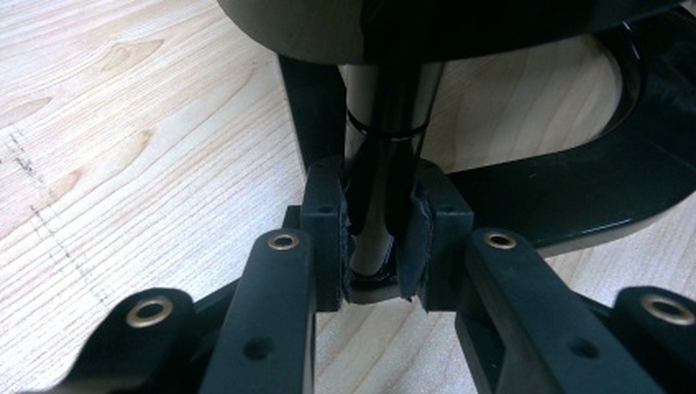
Question: What's the camera depth reading for pixel (675, 148), in cm?
Answer: 15.2

Question: Find which of pixel (665, 89) and pixel (611, 316) lies farther from the camera.
Answer: pixel (665, 89)

Question: Check the photo: how much farther is pixel (250, 64) than pixel (411, 378), in cm?
Answer: 8.8

